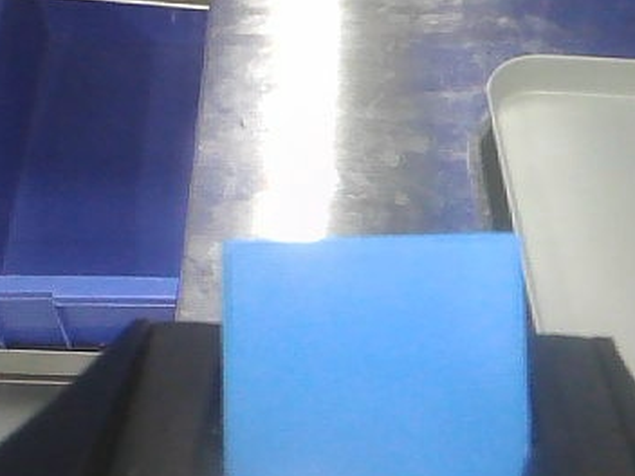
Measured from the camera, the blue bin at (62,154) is 112 cm away.
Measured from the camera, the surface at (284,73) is 44 cm away.
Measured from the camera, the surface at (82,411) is 9 cm away.
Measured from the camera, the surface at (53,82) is 119 cm away.
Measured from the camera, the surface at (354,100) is 43 cm away.
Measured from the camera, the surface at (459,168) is 41 cm away.
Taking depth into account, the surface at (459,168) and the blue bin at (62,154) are 81 cm apart.
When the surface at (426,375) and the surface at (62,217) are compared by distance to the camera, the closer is the surface at (426,375).
